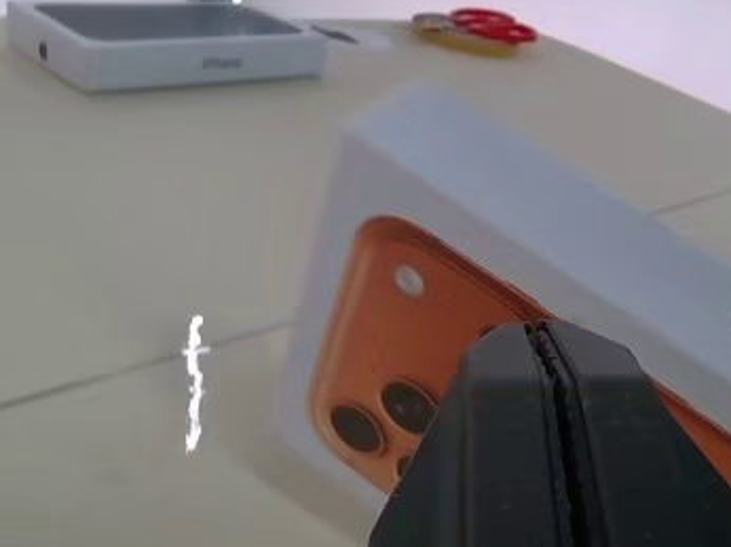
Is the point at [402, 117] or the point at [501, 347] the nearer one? The point at [501, 347].
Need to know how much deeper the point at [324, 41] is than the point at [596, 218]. About 46.4 centimetres.
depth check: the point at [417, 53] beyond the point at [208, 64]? Yes.
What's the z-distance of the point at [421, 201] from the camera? About 14.0 centimetres.
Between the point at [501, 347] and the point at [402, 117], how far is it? About 7.9 centimetres.
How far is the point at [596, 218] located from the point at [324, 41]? About 49.6 centimetres.
